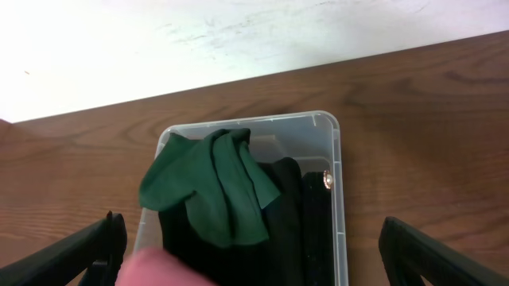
Against the green garment at pixel [205, 173], is the black garment at pixel [316, 205] positioned right or left in this shot?
right

To end up at the container at pixel [297, 135], should the green garment at pixel [205, 173] be nudged left or right?
right

In the image, does the container at pixel [297, 135] appear up or down from the black garment at pixel [316, 205]?
up

would the gripper's fingertips end up short of the green garment at pixel [205, 173] after going 9.3 cm forward? Answer yes or no.
yes

